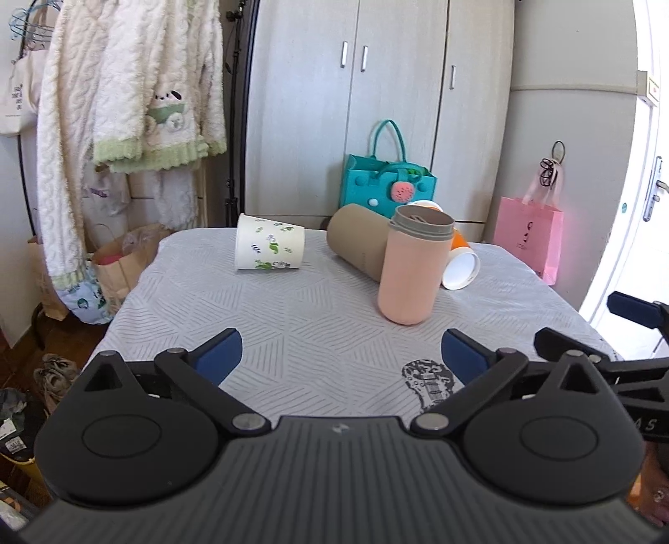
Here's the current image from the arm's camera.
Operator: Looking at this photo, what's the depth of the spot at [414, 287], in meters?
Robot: Somewhere near 0.287 meters.
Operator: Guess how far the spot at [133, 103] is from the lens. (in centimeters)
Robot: It's 47.5 centimeters away.
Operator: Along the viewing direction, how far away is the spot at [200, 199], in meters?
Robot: Around 1.121 meters.
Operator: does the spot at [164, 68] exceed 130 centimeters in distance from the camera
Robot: no
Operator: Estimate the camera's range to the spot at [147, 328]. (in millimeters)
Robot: About 254 millimeters.
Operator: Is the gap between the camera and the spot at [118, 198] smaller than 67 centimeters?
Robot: no
